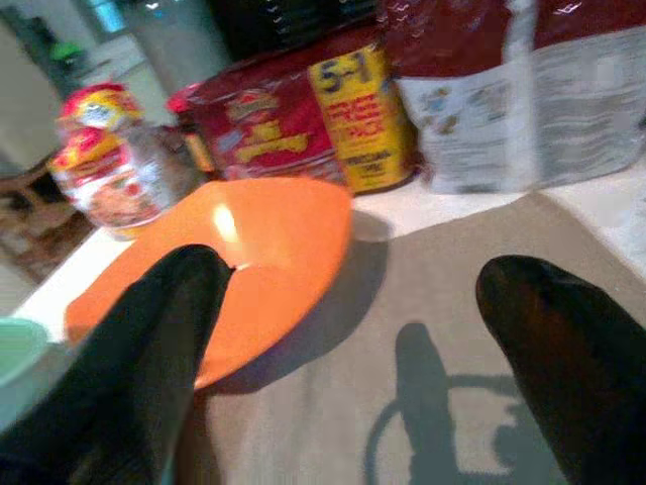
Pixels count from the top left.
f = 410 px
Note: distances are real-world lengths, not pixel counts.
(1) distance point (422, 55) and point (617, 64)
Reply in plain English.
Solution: Going straight from point (422, 55) to point (617, 64) covers 107 millimeters.
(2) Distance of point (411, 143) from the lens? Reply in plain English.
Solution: In camera coordinates, point (411, 143) has a depth of 331 millimeters.
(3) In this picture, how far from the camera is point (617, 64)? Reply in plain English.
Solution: The depth at point (617, 64) is 226 millimeters.
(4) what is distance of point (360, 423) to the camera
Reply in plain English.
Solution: From the viewpoint of this photo, point (360, 423) is 198 millimeters away.
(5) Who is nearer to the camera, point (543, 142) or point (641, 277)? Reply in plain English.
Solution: In the comparison between point (543, 142) and point (641, 277), the closer to the camera is point (641, 277).
